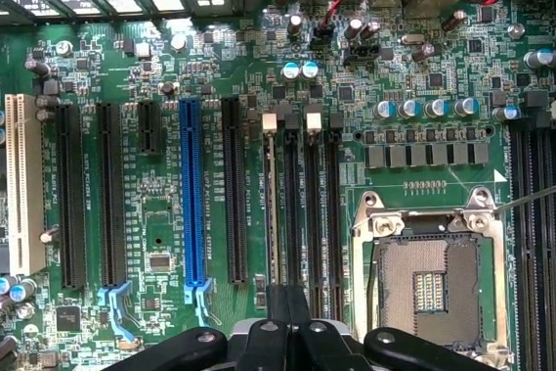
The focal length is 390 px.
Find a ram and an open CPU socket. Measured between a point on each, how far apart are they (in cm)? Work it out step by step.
Ram: pixel (271, 208), depth: about 19.2 cm
Open CPU socket: pixel (430, 286), depth: about 19.1 cm
Gap in the image plane: about 8.9 cm
Depth gap = 19.2 - 19.1 = 0.1 cm
Straight-line distance = sqrt(gap in the image plane^2 + depth gap^2) = sqrt(8.9^2 + 0.1^2) = 8.9 cm
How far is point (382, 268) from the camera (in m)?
0.191
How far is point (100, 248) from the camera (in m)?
0.190
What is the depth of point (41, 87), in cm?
19.3
